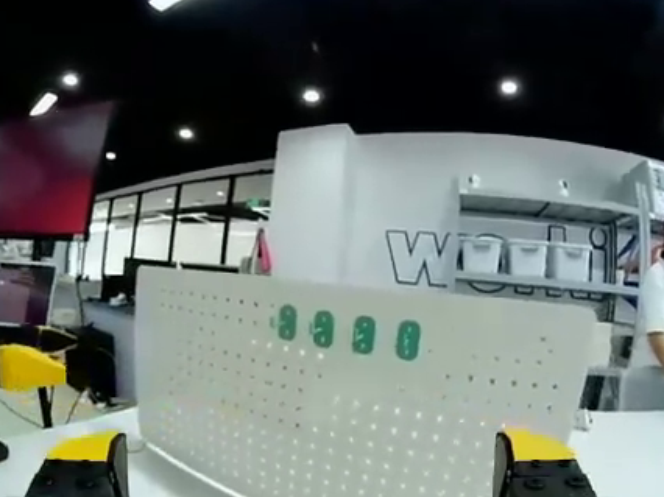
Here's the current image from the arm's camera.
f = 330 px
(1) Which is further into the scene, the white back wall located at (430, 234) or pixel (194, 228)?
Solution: pixel (194, 228)
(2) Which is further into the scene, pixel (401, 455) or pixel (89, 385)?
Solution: pixel (89, 385)
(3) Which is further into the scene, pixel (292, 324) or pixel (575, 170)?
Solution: pixel (575, 170)
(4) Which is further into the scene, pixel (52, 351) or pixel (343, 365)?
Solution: pixel (343, 365)
